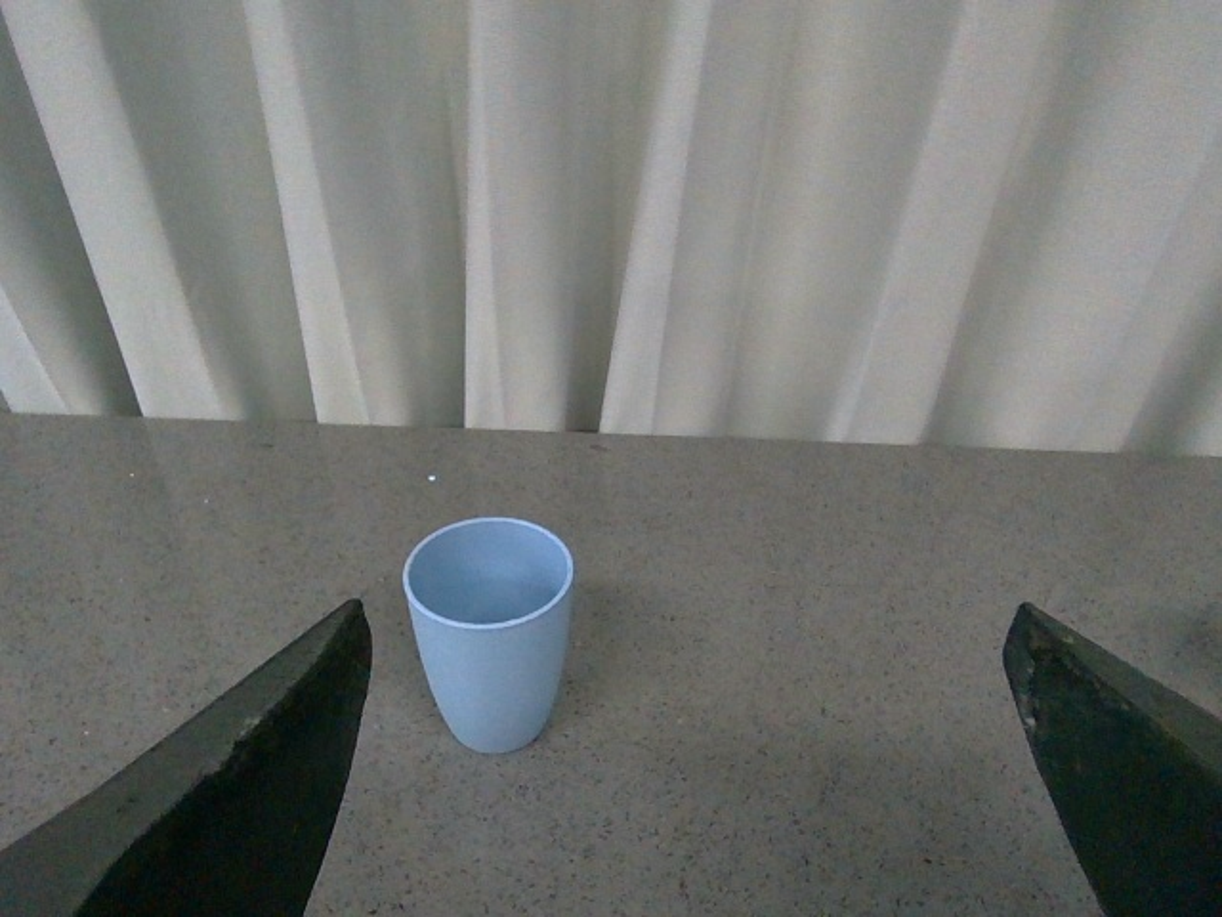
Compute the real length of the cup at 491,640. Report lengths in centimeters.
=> 11.7 centimetres
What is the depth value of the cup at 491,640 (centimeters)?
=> 32.6 centimetres
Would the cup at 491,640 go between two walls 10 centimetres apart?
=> yes
